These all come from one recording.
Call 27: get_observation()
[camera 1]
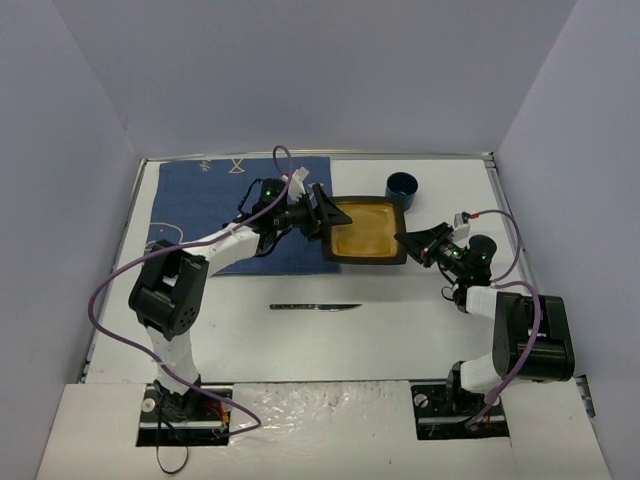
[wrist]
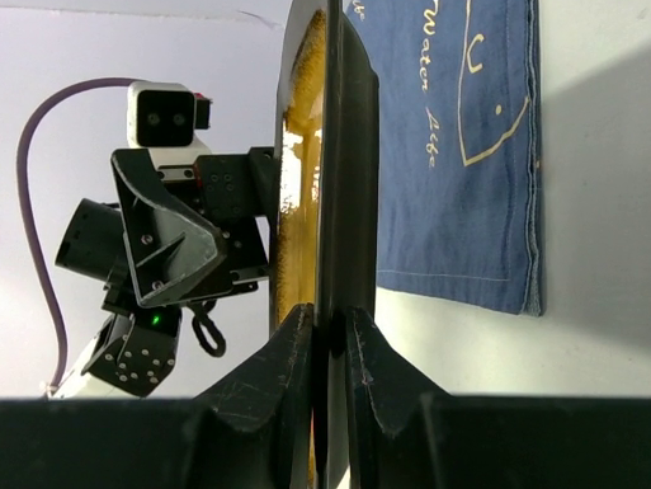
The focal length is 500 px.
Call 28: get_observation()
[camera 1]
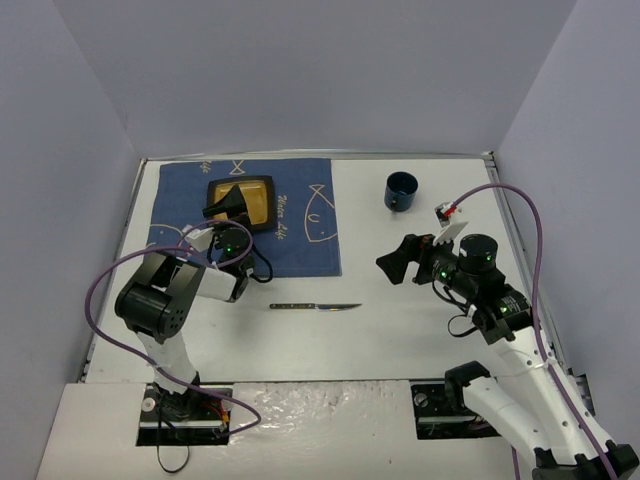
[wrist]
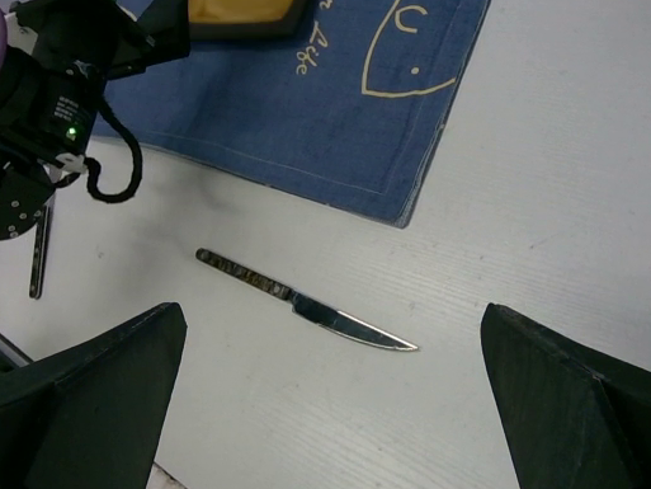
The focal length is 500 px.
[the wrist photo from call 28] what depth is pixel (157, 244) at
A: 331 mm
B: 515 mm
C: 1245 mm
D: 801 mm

B: 515 mm

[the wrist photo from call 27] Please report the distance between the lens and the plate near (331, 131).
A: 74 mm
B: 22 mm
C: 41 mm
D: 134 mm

D: 134 mm

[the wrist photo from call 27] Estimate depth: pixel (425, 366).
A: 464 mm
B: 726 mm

A: 464 mm

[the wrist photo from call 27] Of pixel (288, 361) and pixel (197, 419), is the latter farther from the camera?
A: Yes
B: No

B: No

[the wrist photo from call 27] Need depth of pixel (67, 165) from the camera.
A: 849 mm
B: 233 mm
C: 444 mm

A: 849 mm

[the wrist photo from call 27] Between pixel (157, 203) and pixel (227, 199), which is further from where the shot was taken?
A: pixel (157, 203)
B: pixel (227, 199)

B: pixel (227, 199)

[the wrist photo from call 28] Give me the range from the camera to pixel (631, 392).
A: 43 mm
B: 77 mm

B: 77 mm

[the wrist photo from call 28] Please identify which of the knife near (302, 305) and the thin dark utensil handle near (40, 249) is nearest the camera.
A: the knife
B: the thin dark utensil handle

A: the knife

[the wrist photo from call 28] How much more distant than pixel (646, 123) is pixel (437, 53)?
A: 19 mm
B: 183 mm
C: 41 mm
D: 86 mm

D: 86 mm

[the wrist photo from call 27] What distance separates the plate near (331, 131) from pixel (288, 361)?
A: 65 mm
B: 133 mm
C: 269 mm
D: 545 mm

A: 65 mm

